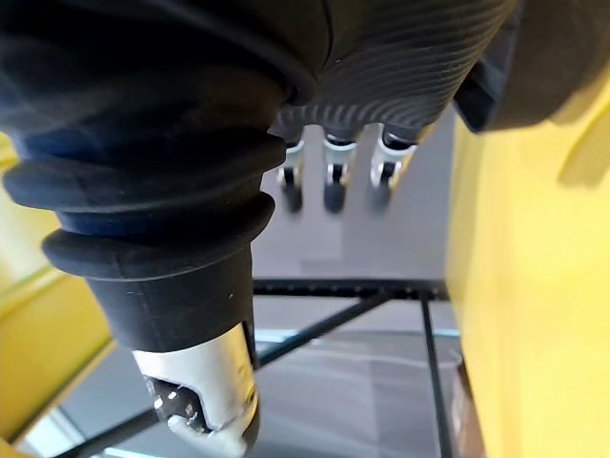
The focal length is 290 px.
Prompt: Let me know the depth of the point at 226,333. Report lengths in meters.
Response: 0.095 m or so.

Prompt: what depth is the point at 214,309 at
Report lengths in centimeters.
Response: 8.9 cm, roughly.

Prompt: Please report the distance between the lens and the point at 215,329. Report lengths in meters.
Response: I'd say 0.094 m.

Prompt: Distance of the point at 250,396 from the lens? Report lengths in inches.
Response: It's about 4.4 in away.

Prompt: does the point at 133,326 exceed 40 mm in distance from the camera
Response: Yes

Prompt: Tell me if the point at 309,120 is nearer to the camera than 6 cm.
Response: No

